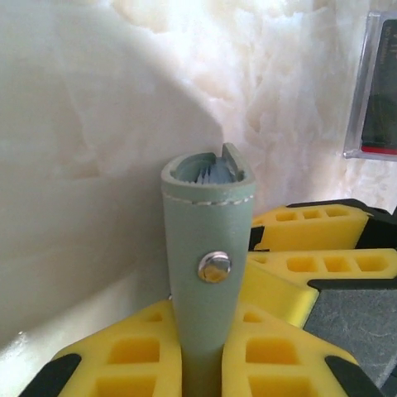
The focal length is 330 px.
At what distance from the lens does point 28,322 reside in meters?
0.087

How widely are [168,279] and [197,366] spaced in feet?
0.197

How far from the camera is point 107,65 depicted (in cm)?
8.8

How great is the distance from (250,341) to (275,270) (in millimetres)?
45

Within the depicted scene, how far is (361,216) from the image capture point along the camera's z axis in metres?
0.147

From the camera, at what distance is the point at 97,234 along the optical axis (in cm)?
9.8

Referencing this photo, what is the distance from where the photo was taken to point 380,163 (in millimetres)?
365

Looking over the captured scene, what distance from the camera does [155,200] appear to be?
113mm

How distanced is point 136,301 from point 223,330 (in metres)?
0.057

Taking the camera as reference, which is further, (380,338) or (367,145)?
(367,145)

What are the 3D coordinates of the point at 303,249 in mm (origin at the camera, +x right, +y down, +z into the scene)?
(49, 24, 151)

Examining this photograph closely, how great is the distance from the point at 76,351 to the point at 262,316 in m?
0.043

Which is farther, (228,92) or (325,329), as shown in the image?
(228,92)

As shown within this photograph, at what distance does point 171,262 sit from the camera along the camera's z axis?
6.5 cm

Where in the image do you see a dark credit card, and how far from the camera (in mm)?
(394, 83), 239 mm

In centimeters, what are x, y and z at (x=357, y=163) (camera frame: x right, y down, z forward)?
(14.4, -3.2, 29.3)

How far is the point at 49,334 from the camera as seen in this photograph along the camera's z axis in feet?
0.304

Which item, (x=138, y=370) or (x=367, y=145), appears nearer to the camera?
(x=138, y=370)
